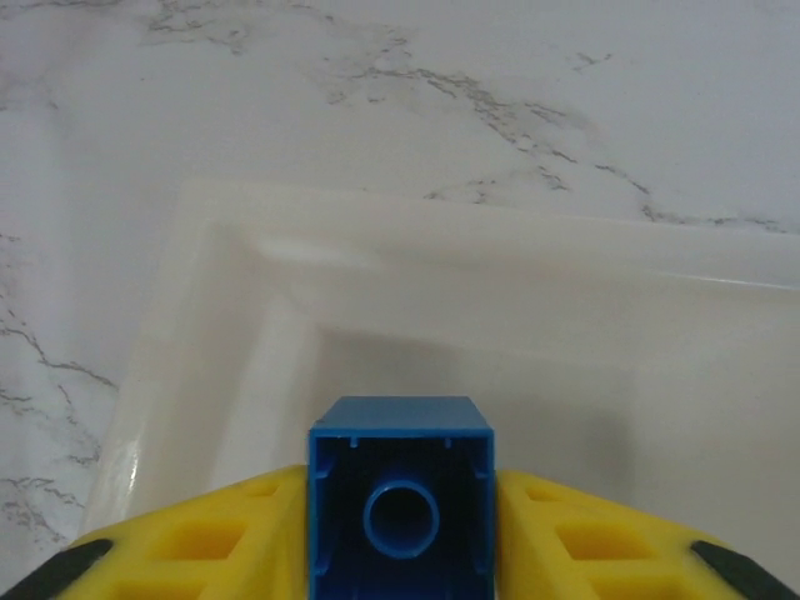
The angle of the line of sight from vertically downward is 17 degrees.
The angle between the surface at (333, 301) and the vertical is 89 degrees.
